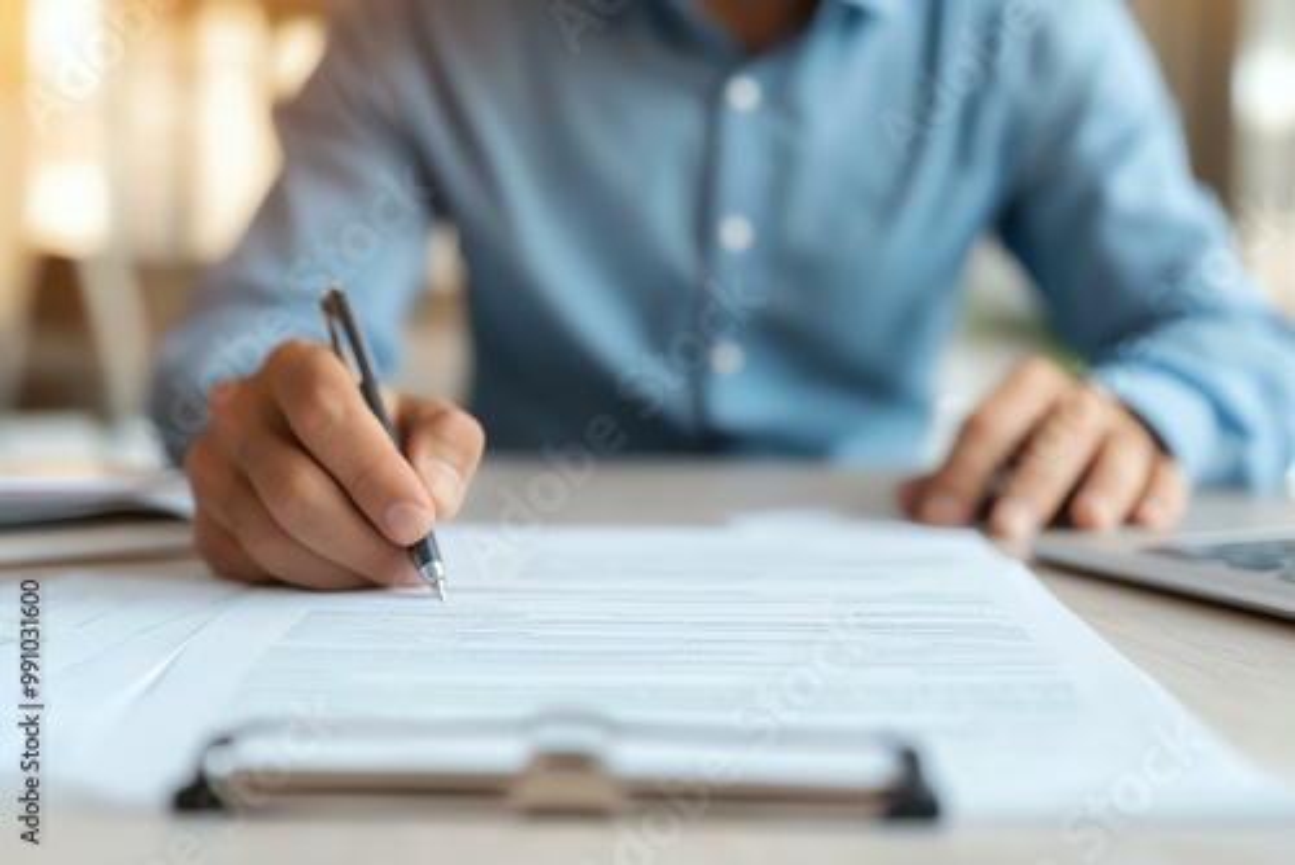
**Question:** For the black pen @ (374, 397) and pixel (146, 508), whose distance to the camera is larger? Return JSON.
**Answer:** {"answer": "pixel (146, 508)"}

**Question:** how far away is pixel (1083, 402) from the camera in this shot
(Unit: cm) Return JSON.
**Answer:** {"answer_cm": 77.5}

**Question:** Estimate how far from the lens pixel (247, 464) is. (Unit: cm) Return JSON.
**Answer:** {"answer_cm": 62.9}

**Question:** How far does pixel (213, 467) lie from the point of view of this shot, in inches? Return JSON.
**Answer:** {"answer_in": 25.4}

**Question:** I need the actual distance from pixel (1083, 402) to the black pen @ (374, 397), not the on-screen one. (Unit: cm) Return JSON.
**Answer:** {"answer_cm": 28.4}

